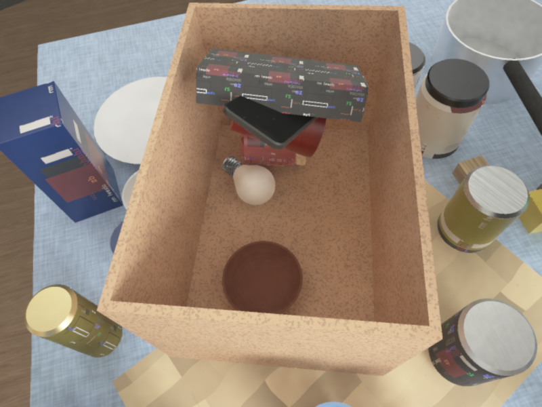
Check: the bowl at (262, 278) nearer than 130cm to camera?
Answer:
yes
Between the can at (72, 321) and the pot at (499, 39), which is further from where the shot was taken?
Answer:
From the camera's viewpoint, the farther of the pot at (499, 39) and the can at (72, 321) is the pot.
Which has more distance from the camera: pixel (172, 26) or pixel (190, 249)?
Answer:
Comparing how far pixel (190, 249) and pixel (172, 26) are from the camera, the farther is pixel (172, 26).
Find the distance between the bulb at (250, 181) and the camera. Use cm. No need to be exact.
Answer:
The camera is separated from the bulb at (250, 181) by 56cm.
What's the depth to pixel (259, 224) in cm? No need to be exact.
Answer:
The photo places pixel (259, 224) at a depth of 59cm.
